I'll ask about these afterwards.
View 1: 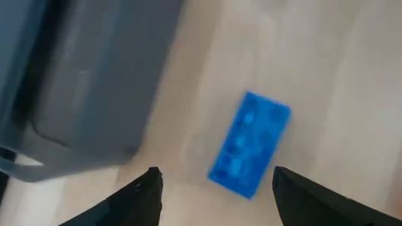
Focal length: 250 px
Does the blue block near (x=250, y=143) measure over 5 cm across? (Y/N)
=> N.
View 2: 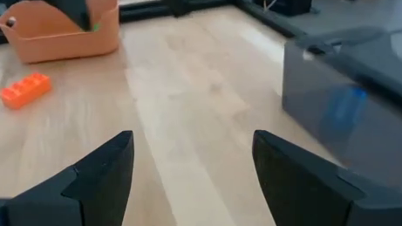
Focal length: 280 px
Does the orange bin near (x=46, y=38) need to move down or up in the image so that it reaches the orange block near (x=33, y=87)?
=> Down.
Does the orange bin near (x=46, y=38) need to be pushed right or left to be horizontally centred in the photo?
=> Right.
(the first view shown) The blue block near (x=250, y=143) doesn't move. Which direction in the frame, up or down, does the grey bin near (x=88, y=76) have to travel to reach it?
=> Down.
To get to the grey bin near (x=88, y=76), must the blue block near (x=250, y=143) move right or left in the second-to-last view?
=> Left.
